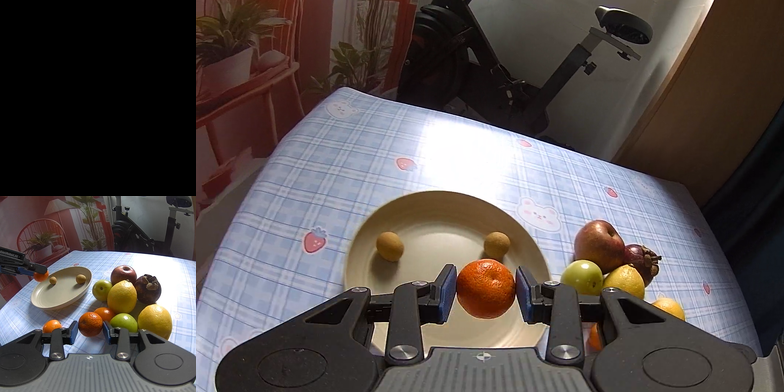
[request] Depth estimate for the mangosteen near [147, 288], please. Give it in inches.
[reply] I'd estimate 7.5 inches.
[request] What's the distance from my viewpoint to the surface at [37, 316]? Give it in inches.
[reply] Approximately 10.4 inches.
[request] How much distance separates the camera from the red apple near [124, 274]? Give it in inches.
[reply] Depth: 9.1 inches.
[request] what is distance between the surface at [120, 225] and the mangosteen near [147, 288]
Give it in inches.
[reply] I'd say 43.1 inches.
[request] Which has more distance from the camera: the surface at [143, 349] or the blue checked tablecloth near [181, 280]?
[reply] The blue checked tablecloth near [181, 280], it's more distant.
